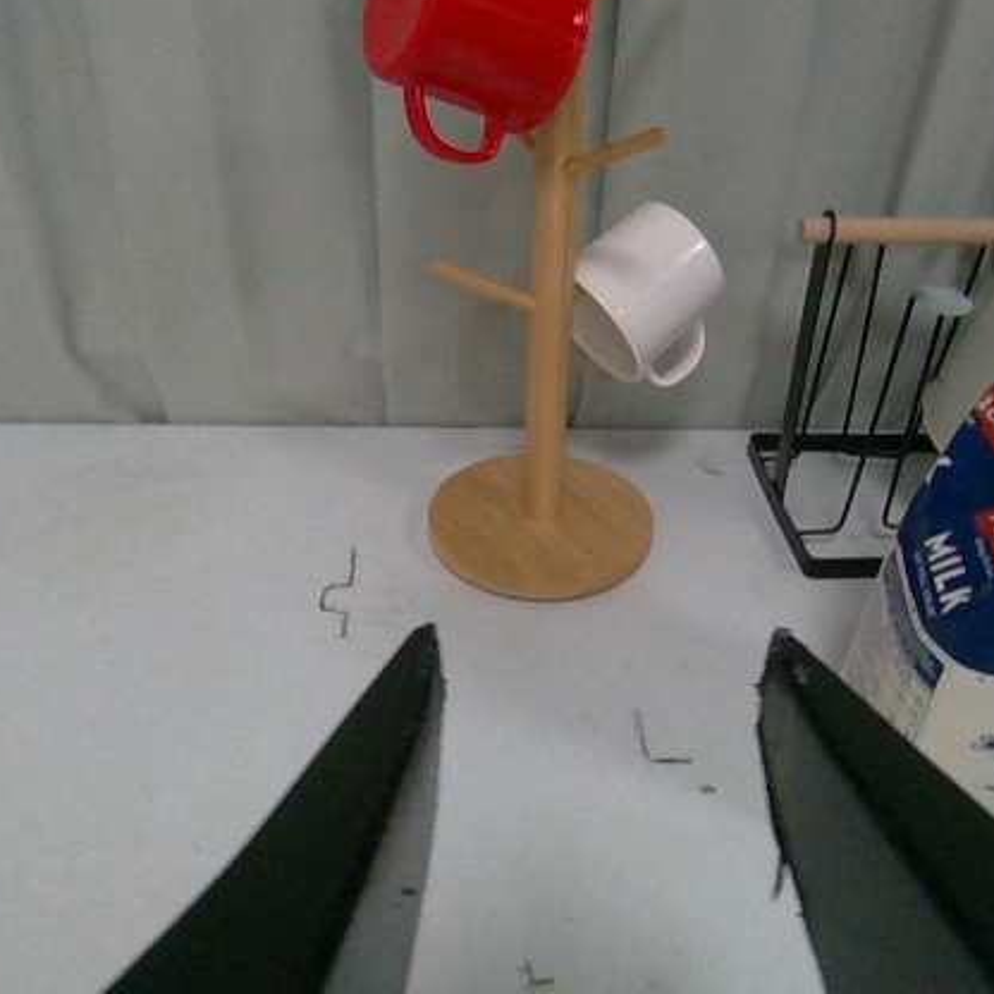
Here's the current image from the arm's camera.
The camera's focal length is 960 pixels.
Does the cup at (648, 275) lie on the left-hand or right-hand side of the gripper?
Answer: right
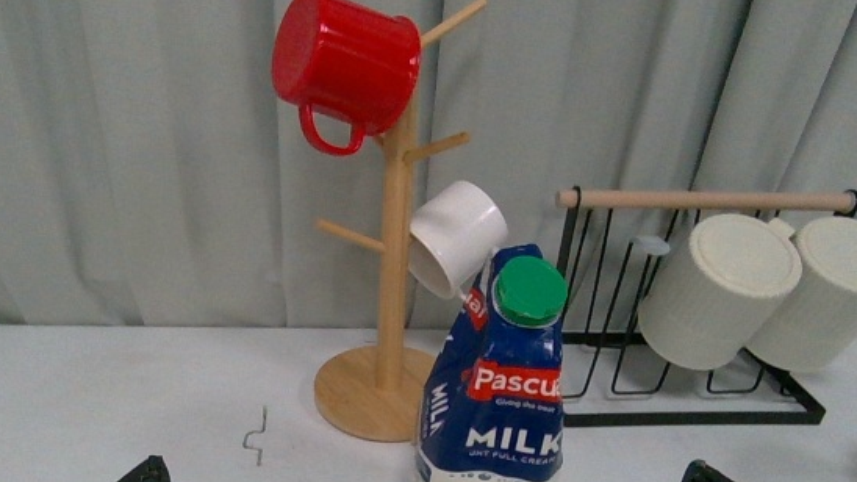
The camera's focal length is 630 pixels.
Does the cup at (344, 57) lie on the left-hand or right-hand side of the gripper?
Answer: left
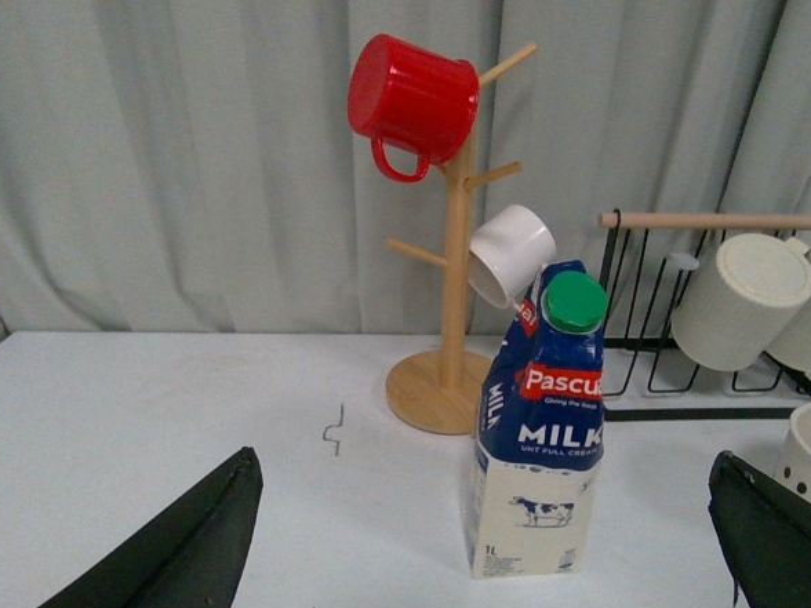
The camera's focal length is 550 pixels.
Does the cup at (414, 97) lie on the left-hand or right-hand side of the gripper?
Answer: left
